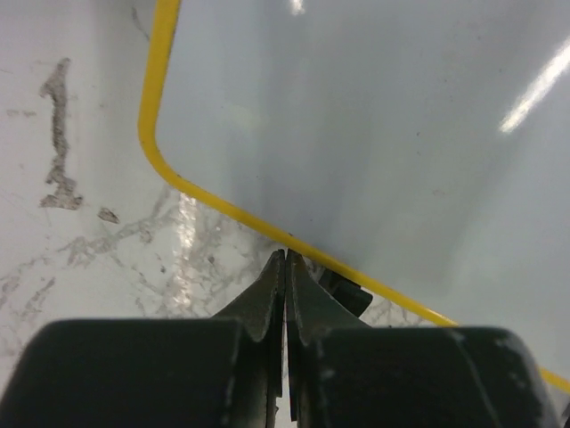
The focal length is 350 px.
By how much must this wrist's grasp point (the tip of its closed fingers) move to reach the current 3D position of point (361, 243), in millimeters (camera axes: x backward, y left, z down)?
(-11, -34, -5)

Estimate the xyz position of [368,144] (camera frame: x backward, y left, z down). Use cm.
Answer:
(-15.5, -3.5, -3.1)

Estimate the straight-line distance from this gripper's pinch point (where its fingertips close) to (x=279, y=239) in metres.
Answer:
0.012

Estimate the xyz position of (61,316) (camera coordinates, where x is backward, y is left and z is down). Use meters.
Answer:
(-0.157, 0.104, 0.046)

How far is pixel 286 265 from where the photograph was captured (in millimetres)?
129

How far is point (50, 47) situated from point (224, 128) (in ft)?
0.253

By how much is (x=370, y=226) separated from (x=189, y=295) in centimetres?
8.9

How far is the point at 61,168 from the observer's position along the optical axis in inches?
5.83

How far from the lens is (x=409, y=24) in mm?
149

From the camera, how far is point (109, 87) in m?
0.145

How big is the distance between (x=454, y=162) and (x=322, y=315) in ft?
0.366

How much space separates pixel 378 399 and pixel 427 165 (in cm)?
14.5

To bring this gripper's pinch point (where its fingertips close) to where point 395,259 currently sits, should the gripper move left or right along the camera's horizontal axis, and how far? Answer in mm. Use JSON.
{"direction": "right", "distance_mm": 51}

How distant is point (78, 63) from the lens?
0.468 ft

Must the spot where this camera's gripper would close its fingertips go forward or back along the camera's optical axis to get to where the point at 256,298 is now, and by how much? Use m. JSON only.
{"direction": "back", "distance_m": 0.056}

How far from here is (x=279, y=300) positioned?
0.095 meters

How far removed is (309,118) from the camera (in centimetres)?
15.1

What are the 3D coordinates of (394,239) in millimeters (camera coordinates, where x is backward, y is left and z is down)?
(-161, -48, 11)

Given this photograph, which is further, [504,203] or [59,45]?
[504,203]

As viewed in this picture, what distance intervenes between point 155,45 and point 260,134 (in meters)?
0.056

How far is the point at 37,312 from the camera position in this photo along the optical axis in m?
0.156

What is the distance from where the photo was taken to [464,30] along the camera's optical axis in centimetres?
15.1

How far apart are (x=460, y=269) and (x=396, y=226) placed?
39mm
